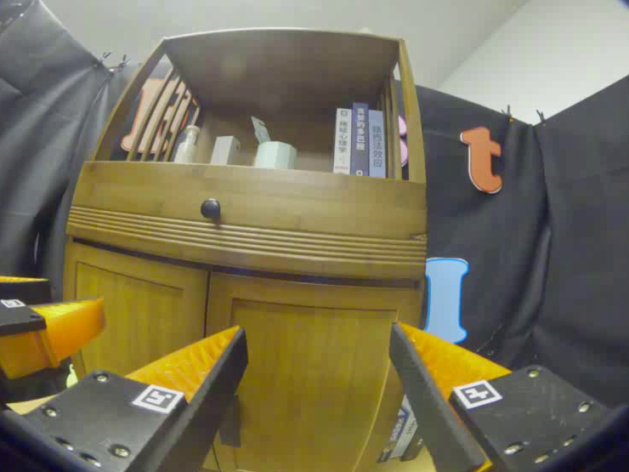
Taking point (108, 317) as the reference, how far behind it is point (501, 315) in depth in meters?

0.506 m

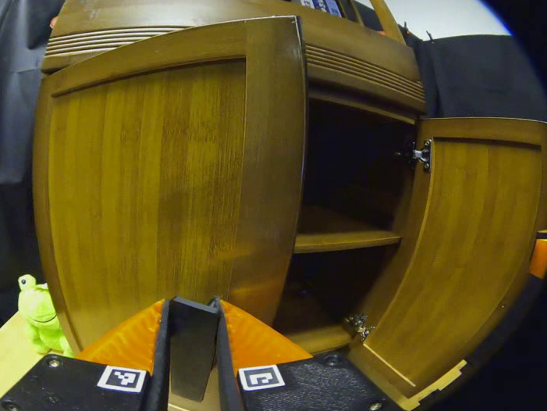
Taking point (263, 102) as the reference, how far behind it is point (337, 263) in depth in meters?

0.455 m

